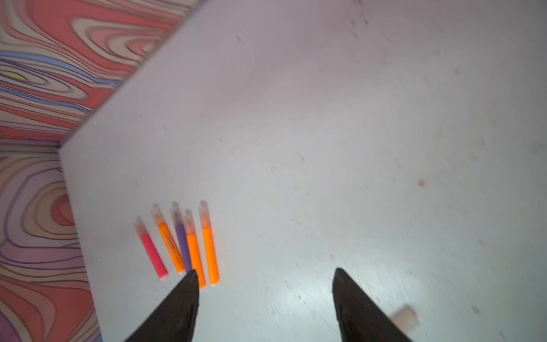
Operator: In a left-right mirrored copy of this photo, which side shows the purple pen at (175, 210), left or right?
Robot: right
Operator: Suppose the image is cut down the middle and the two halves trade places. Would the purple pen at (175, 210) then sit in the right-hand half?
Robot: yes
